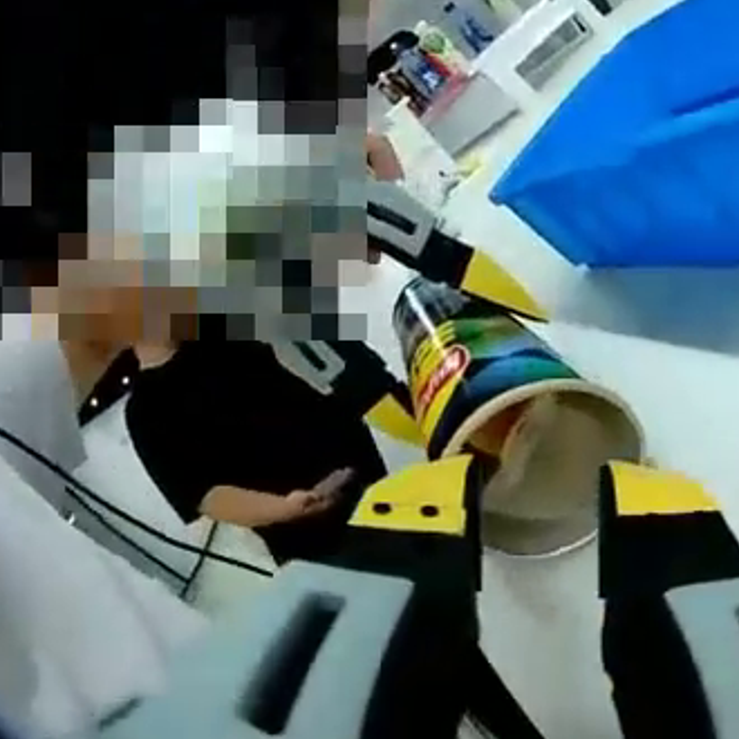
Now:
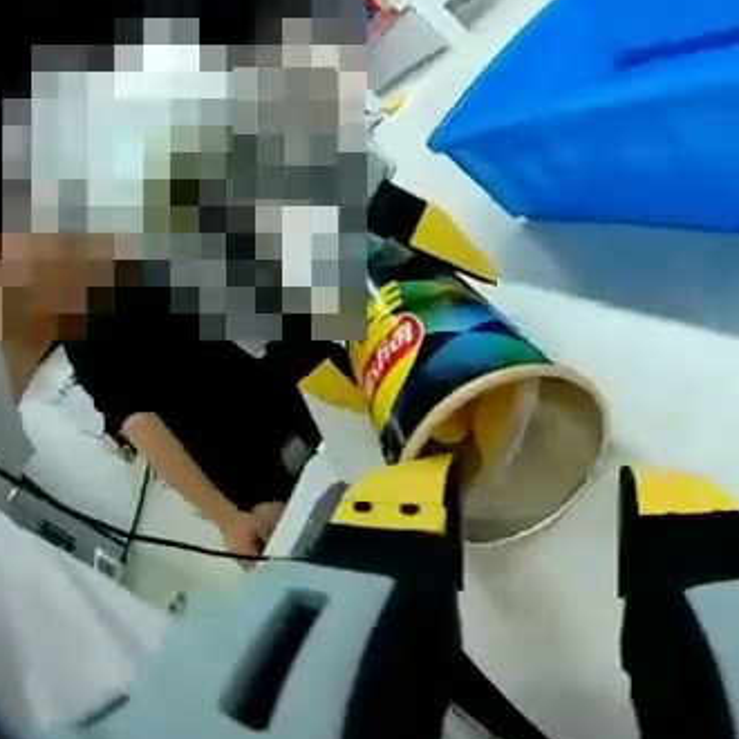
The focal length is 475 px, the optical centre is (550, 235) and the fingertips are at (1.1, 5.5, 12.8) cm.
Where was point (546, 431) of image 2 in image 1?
[586, 453]
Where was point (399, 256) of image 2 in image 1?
[457, 301]
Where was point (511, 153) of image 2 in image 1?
[567, 202]
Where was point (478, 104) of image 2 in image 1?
[535, 157]
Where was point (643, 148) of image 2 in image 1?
[683, 189]
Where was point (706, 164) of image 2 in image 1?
[738, 200]
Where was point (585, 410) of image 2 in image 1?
[616, 429]
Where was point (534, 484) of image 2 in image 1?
[574, 504]
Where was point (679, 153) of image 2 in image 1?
[714, 191]
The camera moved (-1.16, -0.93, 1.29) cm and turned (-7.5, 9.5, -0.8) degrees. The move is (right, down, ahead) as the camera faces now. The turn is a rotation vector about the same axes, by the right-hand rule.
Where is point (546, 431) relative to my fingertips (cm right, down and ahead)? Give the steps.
In image 1: (586, 453)
Lens distortion: too large to triangulate
Depth ≈ 15.6 cm
Right of the camera ≈ -0.1 cm
Down from the camera ≈ 6.9 cm
From the fingertips = (right, down, depth) - fingertips = (-0.1, 6.9, 15.6) - (1.1, 5.5, 12.8) = (-1.2, 1.4, 2.8) cm
If I closed now, would that point be between the fingertips? no
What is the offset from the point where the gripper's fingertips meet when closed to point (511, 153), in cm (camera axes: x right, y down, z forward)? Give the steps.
In image 1: (567, 202)
Lens distortion: small
With the camera's turn undone = (567, 202) rotated by (7.5, -9.5, 0.8) degrees = (488, 138)
Shift in x = 488 - 511 = -23 px
Pixels from centre = 488 - 550 = -62 px
Depth = (focal length × move right - pixels from centre × move ahead) / shift = (475 × (-1.16) - (-62) × 1.29) / (-23) = (-551 - (-79.98)) / (-23) = -471.02 / (-23) = 20.5 cm
Right of the camera = (x - centre x) × depth / focal length = (511 - 550) × 20.5 / 475 = -1.7 cm
Down from the camera = (y - centre y) × depth / focal length = (153 - 235) × 20.5 / 475 = -3.5 cm
From the fingertips = (right, down, depth) - fingertips = (-1.7, -3.5, 20.5) - (1.1, 5.5, 12.8) = (-2.8, -9.0, 7.7) cm
If I closed now, would that point be between the fingertips? no
